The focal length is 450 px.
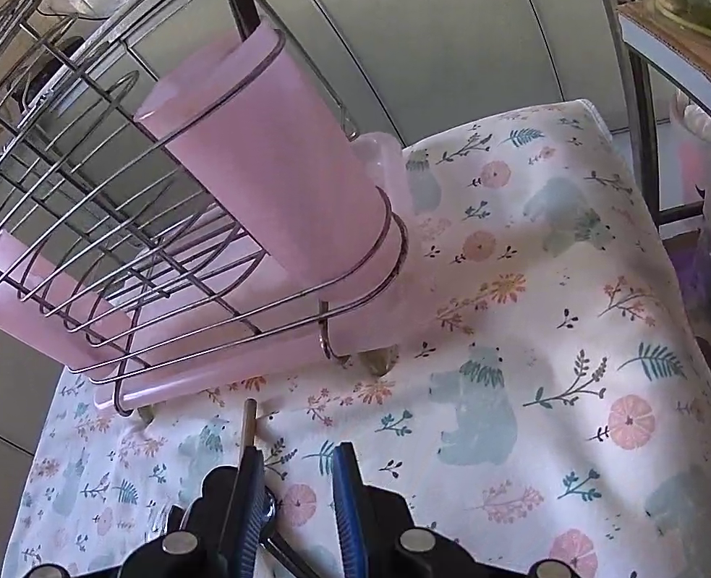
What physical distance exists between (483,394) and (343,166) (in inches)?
4.60

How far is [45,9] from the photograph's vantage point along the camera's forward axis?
1.076m

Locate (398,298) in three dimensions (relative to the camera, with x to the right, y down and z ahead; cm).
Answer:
(2.0, 0.4, 21.0)

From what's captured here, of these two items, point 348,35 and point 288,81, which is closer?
point 288,81

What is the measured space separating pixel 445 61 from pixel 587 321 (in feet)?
2.691

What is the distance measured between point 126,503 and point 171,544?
0.798 ft

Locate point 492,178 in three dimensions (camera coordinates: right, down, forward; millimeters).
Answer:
(87, -71, 270)

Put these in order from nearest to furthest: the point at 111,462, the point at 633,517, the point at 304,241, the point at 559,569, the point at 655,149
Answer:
the point at 559,569
the point at 633,517
the point at 304,241
the point at 111,462
the point at 655,149

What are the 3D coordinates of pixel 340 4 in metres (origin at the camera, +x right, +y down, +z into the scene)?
(-0.011, -0.562, 0.750)

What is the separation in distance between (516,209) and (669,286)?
0.098 meters

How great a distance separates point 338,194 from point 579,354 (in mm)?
124

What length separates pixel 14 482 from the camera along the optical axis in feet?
2.065

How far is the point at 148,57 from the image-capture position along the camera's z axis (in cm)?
81.3

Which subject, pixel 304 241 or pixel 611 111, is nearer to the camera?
pixel 304 241

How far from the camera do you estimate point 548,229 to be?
22.0 centimetres

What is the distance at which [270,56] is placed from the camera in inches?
5.10

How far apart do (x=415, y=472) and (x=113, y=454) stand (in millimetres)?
248

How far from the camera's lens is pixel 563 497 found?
0.145 meters

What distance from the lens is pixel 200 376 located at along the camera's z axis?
0.248 m

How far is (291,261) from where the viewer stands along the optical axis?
193 mm

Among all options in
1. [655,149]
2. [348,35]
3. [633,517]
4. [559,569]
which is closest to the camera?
[559,569]

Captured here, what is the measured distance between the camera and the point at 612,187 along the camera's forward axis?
0.723 ft

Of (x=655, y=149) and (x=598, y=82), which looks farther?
(x=598, y=82)
